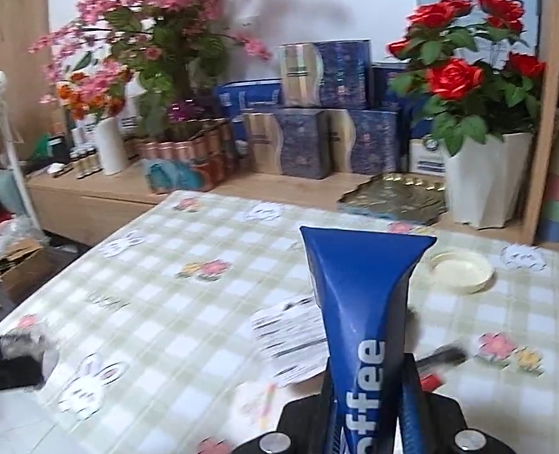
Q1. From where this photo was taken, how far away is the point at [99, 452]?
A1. 12.6 inches

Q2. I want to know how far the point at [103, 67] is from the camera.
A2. 33.3 inches

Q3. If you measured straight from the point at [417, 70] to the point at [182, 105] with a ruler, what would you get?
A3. 32.2 inches

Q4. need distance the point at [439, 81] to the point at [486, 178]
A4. 7.7 inches

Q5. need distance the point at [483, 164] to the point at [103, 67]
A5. 34.7 inches

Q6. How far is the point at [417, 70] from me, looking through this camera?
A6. 21.9 inches

